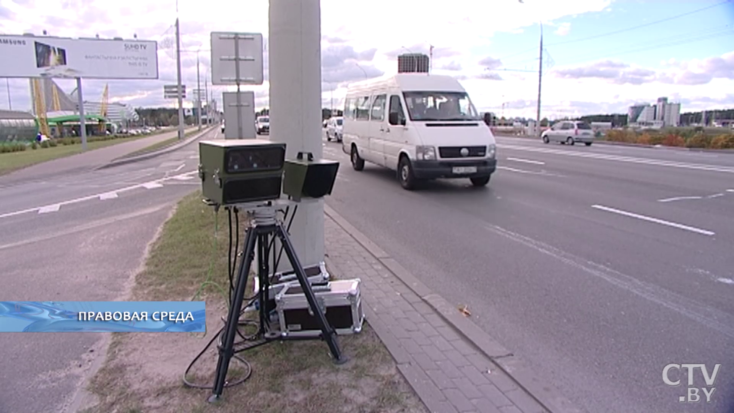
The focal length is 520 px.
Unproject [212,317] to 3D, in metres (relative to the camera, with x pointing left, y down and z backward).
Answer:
(1.28, 0.92, -4.31)

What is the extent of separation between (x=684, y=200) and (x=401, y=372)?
30.9 feet

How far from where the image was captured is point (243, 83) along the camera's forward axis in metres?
7.50

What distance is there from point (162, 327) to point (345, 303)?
1.58 meters

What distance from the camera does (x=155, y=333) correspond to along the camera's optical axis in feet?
13.5

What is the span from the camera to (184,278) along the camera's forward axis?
5188mm

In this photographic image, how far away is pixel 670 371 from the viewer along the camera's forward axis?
11.9 ft

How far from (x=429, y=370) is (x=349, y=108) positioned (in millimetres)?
13316

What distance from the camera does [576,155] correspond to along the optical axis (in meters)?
23.2

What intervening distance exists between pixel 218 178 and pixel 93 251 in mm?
4930

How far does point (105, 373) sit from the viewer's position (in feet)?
11.4

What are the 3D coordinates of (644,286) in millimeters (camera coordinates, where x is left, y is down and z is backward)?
(-2853, 819, -5348)

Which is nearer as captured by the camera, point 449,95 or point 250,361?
point 250,361

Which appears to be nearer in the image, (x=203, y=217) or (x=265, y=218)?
(x=265, y=218)

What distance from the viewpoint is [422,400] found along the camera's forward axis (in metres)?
3.10

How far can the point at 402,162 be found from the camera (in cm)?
1212

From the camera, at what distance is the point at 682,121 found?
58062mm

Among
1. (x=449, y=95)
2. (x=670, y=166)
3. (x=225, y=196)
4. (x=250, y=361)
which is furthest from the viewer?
(x=670, y=166)

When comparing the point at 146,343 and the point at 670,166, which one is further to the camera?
the point at 670,166

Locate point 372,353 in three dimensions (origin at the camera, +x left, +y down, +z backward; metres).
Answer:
(-0.04, 1.03, -3.65)

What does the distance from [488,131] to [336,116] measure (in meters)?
28.8

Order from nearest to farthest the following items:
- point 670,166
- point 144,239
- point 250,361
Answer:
point 250,361, point 144,239, point 670,166

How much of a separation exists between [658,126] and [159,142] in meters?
48.2
